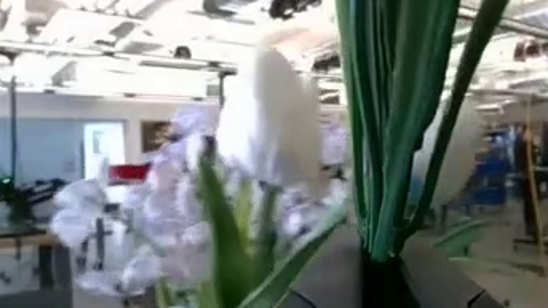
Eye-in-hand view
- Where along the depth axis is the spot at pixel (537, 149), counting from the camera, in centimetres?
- 516.6 centimetres.
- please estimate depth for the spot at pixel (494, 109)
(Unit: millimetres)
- 5226 millimetres.
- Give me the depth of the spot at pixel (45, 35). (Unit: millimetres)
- 5081 millimetres.
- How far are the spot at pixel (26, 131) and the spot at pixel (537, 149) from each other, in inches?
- 195.0 inches.
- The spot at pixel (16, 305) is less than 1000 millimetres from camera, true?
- Nope.
